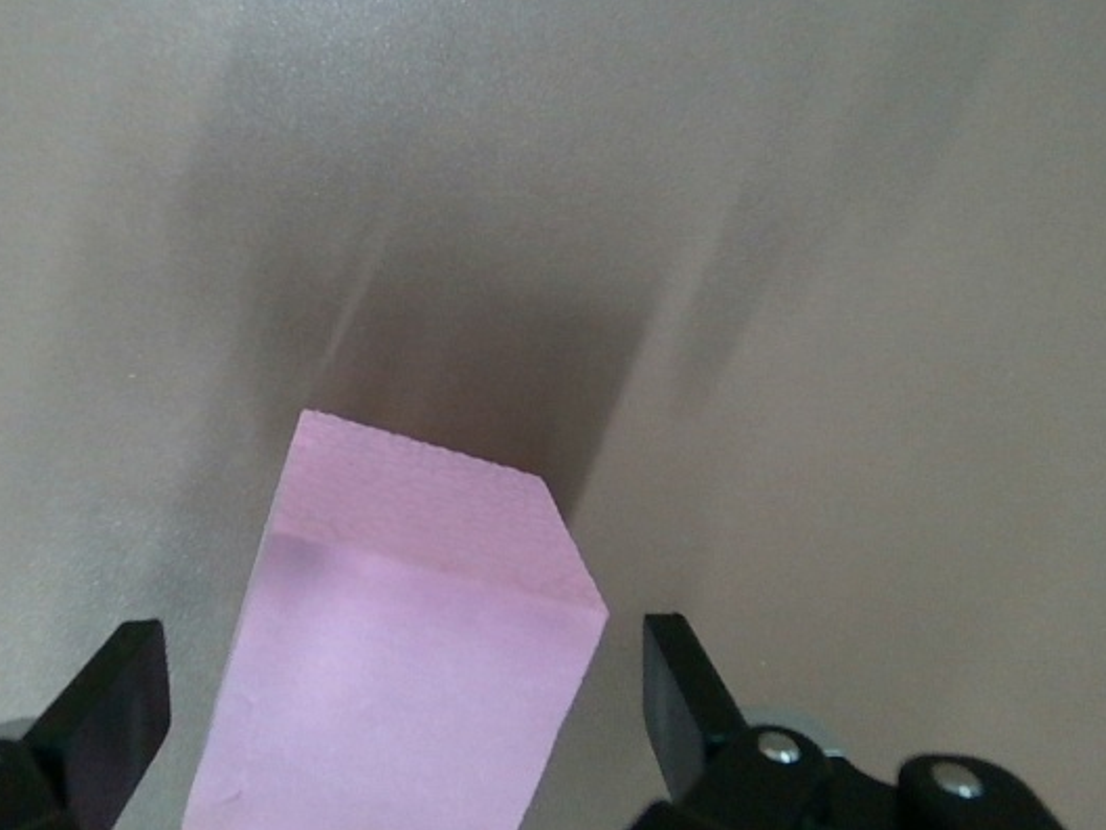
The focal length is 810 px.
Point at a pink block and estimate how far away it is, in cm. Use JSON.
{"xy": [422, 623], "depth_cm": 12.8}
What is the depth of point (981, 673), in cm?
21.9
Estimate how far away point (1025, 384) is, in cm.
19.7
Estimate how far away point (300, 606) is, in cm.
12.6
